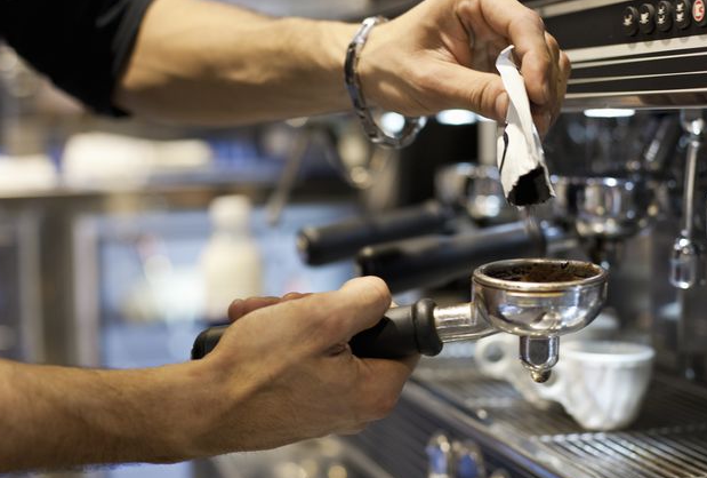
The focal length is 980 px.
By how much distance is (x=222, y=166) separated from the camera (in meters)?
2.65

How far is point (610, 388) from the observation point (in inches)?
32.9

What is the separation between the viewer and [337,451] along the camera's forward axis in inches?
47.8

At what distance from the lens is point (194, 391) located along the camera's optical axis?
2.05 ft

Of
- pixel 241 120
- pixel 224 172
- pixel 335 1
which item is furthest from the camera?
pixel 335 1

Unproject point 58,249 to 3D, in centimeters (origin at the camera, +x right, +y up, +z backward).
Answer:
(-65, -2, -217)

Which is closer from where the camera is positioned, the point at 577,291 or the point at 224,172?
the point at 577,291

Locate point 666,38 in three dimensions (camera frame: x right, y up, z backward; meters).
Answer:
(0.20, 0.13, -0.64)

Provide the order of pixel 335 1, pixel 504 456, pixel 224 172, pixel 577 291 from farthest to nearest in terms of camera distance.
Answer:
pixel 335 1 → pixel 224 172 → pixel 504 456 → pixel 577 291

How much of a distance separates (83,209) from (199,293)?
1.09 feet

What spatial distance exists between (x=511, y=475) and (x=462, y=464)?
83 mm

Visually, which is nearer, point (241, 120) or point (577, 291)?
point (577, 291)

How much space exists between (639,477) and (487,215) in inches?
16.5

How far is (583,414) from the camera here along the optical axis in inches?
33.4

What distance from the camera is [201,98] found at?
1.12 meters

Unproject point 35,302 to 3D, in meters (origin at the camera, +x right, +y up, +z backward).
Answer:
(-0.70, -0.14, -2.16)

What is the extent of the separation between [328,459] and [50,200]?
1.20 meters

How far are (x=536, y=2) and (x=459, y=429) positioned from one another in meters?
0.38

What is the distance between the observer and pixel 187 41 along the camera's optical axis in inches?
43.4

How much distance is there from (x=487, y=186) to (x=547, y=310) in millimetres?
529

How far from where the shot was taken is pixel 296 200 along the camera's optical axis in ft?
7.64

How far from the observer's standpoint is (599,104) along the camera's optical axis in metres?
0.72

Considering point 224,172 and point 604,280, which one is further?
point 224,172
